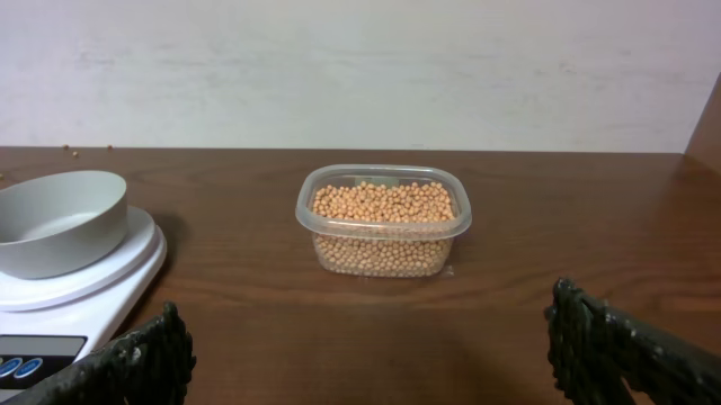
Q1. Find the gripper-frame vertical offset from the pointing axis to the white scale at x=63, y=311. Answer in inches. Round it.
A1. Down by 5 in.

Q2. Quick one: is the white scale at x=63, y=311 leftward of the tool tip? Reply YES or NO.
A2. YES.

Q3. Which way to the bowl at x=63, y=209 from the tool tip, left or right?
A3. Left.

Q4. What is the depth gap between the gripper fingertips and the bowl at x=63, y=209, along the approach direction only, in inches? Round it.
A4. 10 in.

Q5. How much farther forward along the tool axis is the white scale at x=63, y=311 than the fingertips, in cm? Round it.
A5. 15 cm.

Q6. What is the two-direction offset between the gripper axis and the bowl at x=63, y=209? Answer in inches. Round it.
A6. Left by 12 in, down by 3 in.

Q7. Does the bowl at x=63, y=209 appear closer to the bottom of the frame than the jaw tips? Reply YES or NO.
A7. NO.

